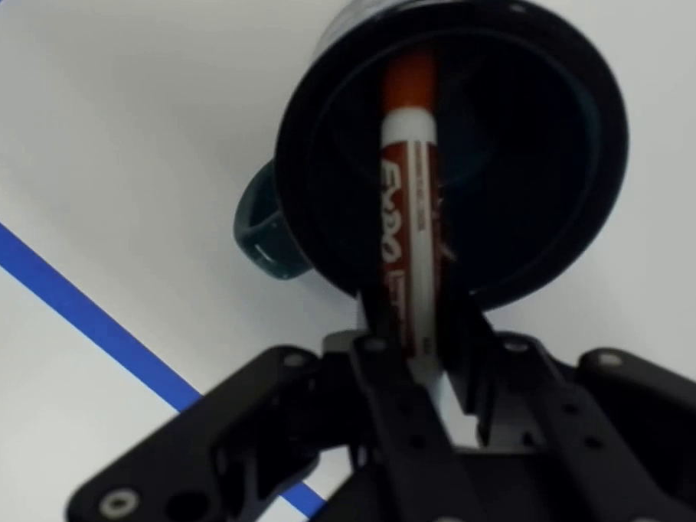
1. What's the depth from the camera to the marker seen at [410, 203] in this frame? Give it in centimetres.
16.7 centimetres.
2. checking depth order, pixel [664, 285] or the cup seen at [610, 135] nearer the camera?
The cup seen at [610, 135].
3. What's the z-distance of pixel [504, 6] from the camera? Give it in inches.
5.7 inches.
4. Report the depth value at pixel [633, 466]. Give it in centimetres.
8.7 centimetres.
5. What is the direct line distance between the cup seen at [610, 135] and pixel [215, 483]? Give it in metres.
0.144 metres.
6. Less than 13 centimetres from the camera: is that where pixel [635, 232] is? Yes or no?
No.
